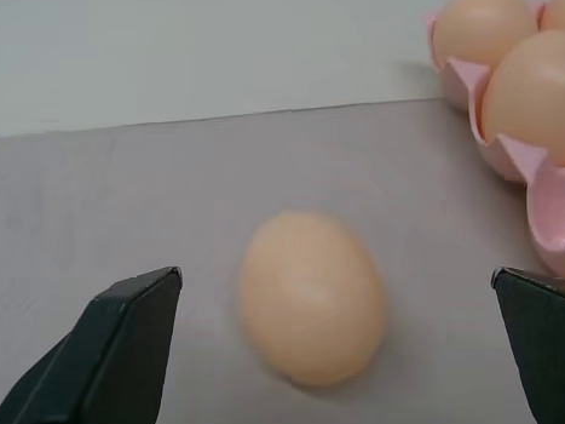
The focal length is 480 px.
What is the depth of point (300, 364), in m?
0.121
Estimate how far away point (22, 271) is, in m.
0.148
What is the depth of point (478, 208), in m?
0.175
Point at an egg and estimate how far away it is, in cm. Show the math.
Position in the image: (311, 294)
Opposite edges: (312, 213), (312, 385)
Apparent span = 385 - 213 = 172 px
Physical span ~ 4.5 cm
Distance = focal length * physical span / apparent span = 480 * 4.5 / 172 = 12.6 cm
